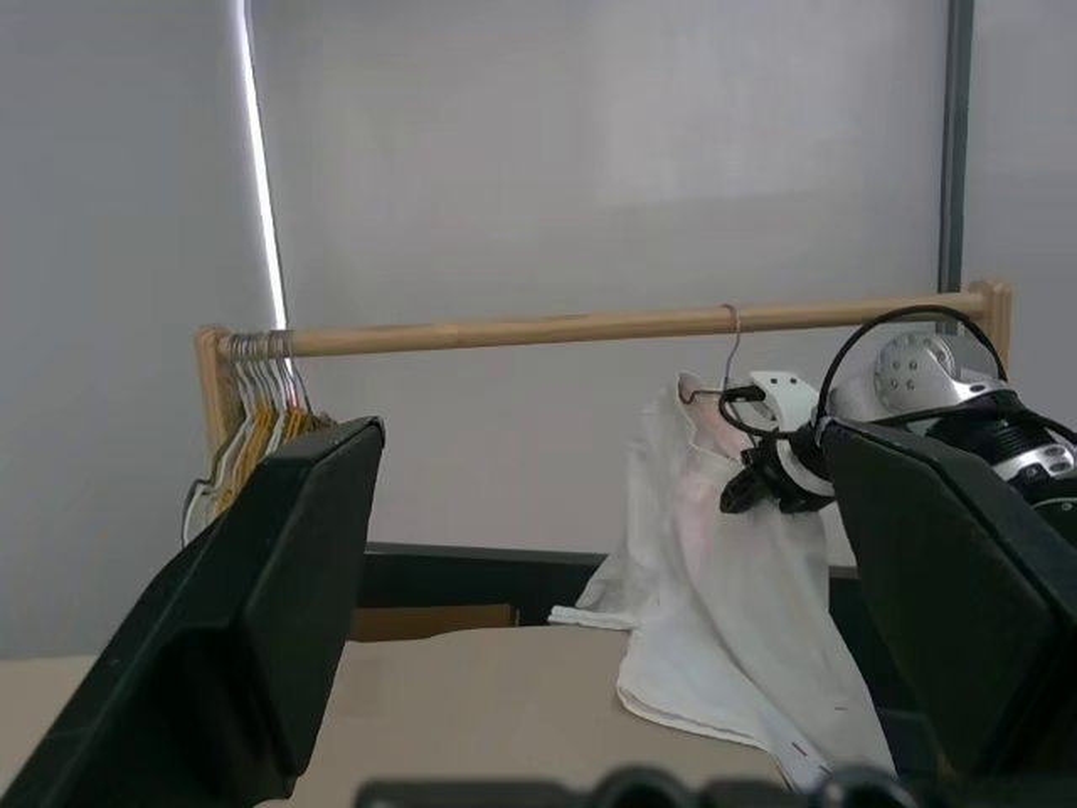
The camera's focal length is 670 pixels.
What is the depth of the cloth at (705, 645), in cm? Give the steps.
Actual span: about 21.4 cm
Endpoints: (632, 711), (824, 539)
Span in pixels = sqrt((824 - 632)^2 + (711 - 539)^2) = 258 px
Depth = focal length * actual span / span in pixels = 670 * 21.4 / 258 = 55.6 cm
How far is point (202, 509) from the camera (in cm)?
60.6
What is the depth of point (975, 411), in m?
0.36
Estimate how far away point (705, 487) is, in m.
0.60
